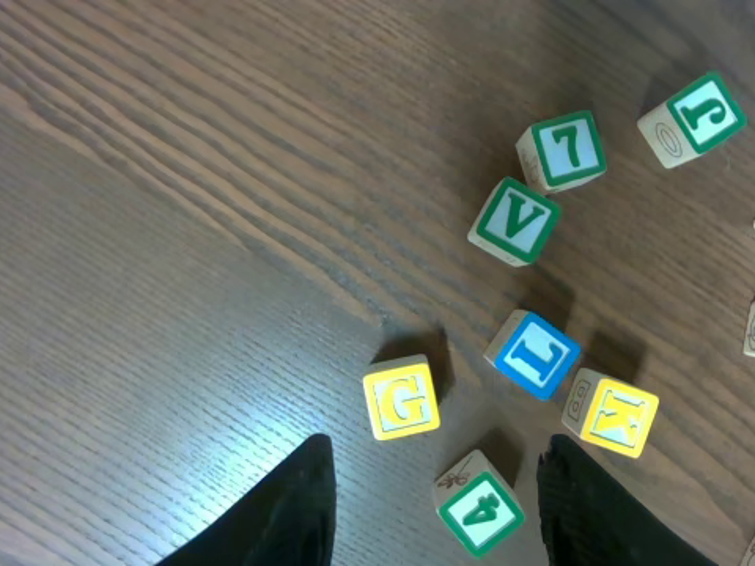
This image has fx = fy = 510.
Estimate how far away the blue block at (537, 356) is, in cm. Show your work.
True size ≈ 3.2 cm
Edges: (509, 337), (566, 377)
Apparent size = √((566 - 509)² + (377 - 337)²) = 70 px
Distance from the camera = focal length × true size / apparent size = 510 × 3.2 / 70 = 23.3 cm
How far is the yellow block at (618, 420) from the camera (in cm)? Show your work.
True size ≈ 3.1 cm
Edges: (608, 449), (631, 385)
Apparent size = √((631 - 608)² + (449 - 385)²) = 68 px
Distance from the camera = focal length × true size / apparent size = 510 × 3.1 / 68 = 23.2 cm
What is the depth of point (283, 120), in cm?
25.4
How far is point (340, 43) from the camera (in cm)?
25.6
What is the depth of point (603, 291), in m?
0.263
